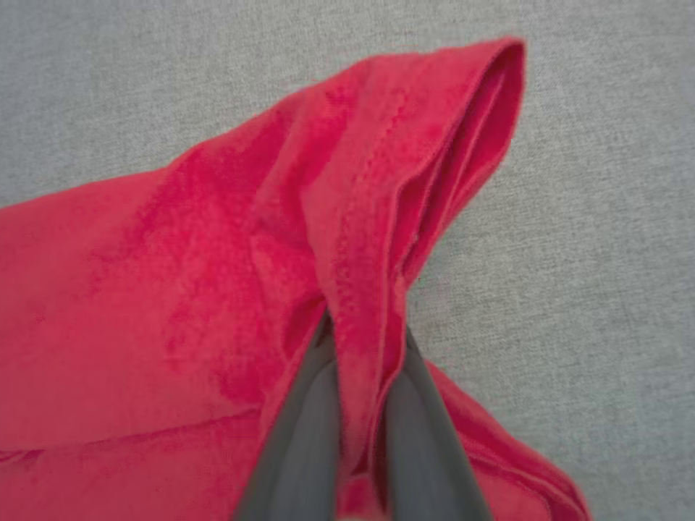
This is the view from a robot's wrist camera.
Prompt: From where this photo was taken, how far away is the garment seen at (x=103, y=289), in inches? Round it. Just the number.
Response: 5

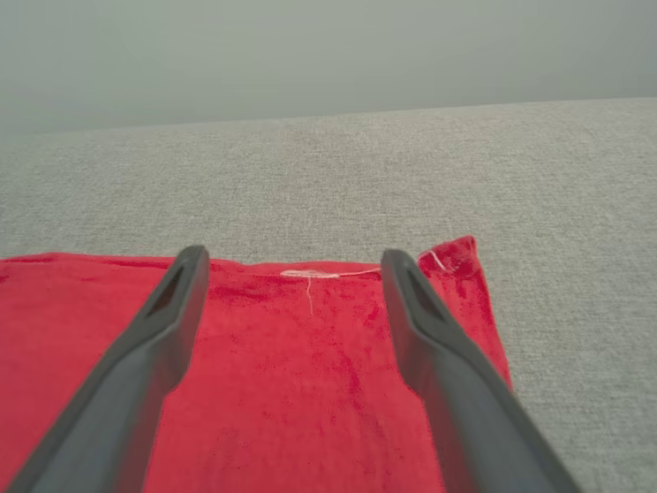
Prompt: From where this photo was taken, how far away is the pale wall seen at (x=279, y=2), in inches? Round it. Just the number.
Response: 16

